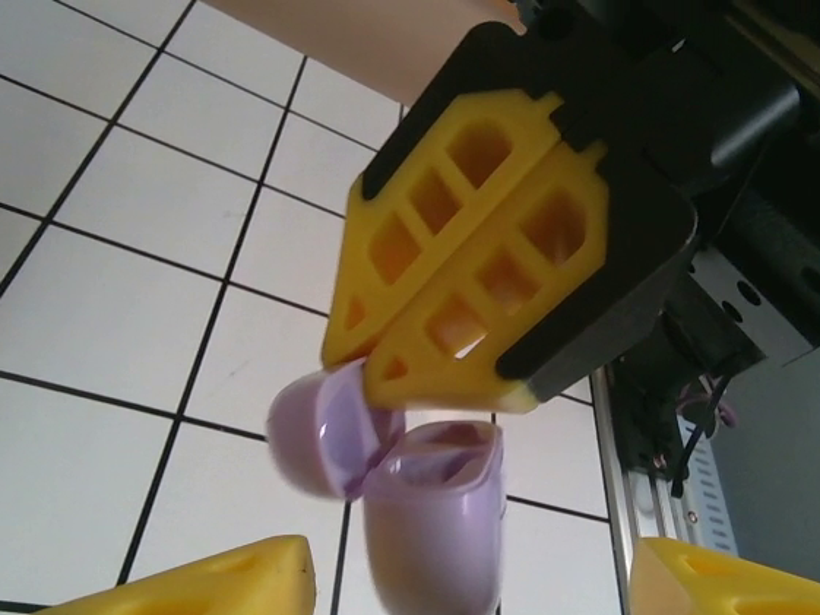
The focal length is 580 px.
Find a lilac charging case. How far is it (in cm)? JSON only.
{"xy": [417, 570], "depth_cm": 8.3}
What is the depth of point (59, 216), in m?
0.33
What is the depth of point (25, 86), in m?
0.37
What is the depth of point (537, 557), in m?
0.38
